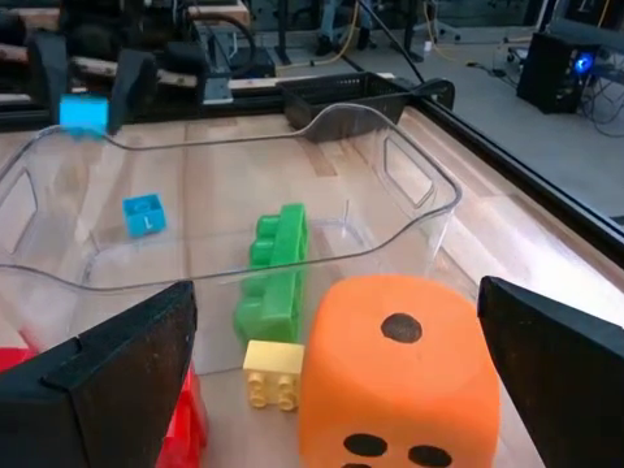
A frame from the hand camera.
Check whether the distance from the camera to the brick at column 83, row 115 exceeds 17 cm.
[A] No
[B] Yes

B

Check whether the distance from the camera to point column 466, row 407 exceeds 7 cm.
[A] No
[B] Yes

B

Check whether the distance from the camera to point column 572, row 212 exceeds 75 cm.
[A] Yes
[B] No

B

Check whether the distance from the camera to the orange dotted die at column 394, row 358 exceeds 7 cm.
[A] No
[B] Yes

B

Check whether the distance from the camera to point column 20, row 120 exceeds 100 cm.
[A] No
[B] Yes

A

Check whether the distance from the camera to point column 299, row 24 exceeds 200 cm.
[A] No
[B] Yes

B

